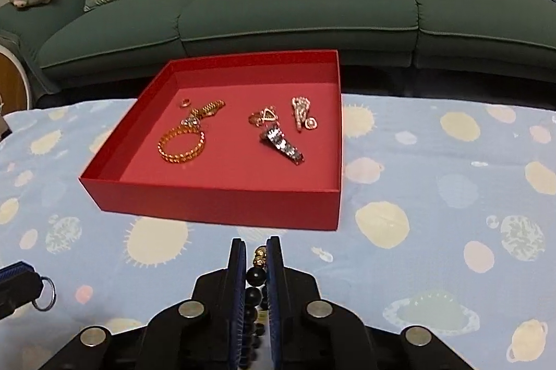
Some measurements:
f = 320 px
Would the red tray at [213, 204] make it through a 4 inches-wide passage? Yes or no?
No.
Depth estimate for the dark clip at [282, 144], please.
12.9 inches, roughly.
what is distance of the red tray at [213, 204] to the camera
10.0 inches.
